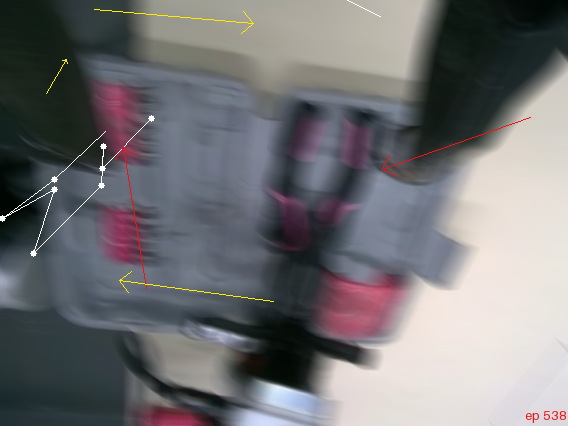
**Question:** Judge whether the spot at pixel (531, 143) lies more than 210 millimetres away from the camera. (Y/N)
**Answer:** Y

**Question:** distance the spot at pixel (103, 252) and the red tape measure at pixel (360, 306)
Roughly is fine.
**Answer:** Approximately 185 millimetres

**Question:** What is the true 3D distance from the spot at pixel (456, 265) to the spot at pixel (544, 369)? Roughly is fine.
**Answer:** Approximately 225 millimetres

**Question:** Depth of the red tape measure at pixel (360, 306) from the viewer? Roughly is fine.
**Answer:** Approximately 311 millimetres

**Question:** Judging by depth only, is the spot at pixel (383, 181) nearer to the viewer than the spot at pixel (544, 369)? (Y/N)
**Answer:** Y

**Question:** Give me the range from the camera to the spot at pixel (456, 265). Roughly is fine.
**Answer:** Approximately 275 millimetres

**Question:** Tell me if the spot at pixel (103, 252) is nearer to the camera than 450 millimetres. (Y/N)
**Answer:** Y

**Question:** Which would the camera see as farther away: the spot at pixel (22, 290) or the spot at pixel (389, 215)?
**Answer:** The spot at pixel (22, 290)

